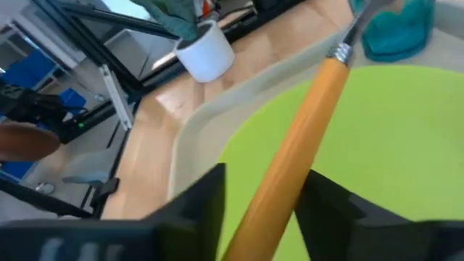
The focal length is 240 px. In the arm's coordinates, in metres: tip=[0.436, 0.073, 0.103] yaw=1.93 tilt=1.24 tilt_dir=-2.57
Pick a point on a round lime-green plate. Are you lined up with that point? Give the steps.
Round lime-green plate: pixel (390, 155)
Spot straight below the gripper: (322, 246)
Gap right in the picture ≈ 0.069 m
Gap up in the picture ≈ 0.053 m
Picture right, in the arm's axes = (cos(yaw), sin(yaw)) = (cos(1.93), sin(1.93)) = (-0.352, 0.936)
Picture up, in the arm's axes = (-sin(yaw), cos(yaw)) = (-0.936, -0.352)
Move = gap right * picture right + gap up * picture up = 0.069 * (-0.352, 0.936) + 0.053 * (-0.936, -0.352) = (-0.074, 0.046) m
New position = tip + move = (0.436, 0.073) + (-0.074, 0.046) = (0.362, 0.119) m
Distance to move = sqrt((-0.074)^2 + 0.046^2) = 0.087 m
Lined up (within 0.02 m)? 0.087 >= 0.02, so no
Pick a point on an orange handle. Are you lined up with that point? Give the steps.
Orange handle: pixel (254, 243)
Spot straight below the gripper: (322, 246)
Gap right in the picture ≈ 0.003 m
Gap up in the picture ≈ -0.037 m
Picture right, in the arm's axes = (cos(yaw), sin(yaw)) = (cos(1.93), sin(1.93)) = (-0.352, 0.936)
Picture up, in the arm's axes = (-sin(yaw), cos(yaw)) = (-0.936, -0.352)
Move = gap right * picture right + gap up * picture up = 0.003 * (-0.352, 0.936) + (-0.037) * (-0.936, -0.352) = (0.034, 0.016) m
New position = tip + move = (0.436, 0.073) + (0.034, 0.016) = (0.470, 0.089) m
Distance to move = sqrt(0.034^2 + 0.016^2) = 0.038 m
Lined up (within 0.02 m)? 0.038 >= 0.02, so no
